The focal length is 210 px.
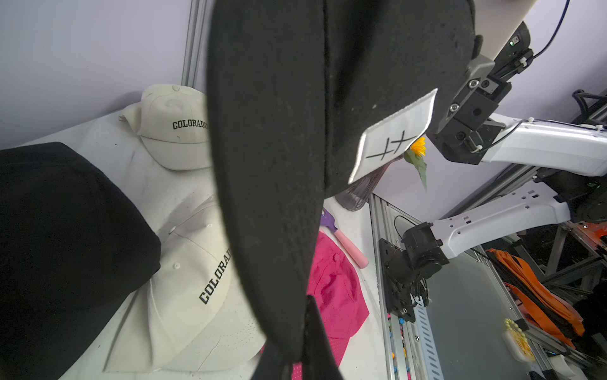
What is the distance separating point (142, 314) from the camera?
271 millimetres

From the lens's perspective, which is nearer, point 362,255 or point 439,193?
point 362,255

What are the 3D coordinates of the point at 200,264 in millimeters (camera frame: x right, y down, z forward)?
(-133, 99, 290)

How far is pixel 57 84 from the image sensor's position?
0.373 m

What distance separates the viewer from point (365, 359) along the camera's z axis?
37.1 cm

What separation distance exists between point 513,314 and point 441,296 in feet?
1.124

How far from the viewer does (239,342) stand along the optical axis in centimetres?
30.4

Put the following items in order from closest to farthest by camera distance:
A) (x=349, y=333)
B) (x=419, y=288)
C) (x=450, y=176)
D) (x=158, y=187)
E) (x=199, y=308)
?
(x=199, y=308), (x=349, y=333), (x=158, y=187), (x=419, y=288), (x=450, y=176)

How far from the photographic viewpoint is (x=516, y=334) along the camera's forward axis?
58.8cm

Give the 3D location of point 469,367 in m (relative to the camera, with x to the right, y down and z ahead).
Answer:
(0.376, 0.370, 0.466)

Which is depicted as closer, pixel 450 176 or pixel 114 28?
pixel 114 28

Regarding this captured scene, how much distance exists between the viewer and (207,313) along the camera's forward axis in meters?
0.286

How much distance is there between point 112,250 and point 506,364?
2.776 ft

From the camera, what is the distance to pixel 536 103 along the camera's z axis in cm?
55.4

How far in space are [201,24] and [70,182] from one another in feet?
1.912

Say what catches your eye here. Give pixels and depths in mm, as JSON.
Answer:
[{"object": "cream COLORADO cap", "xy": [190, 280], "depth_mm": 283}]

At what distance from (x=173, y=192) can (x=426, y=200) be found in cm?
80.5

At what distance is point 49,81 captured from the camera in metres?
0.362
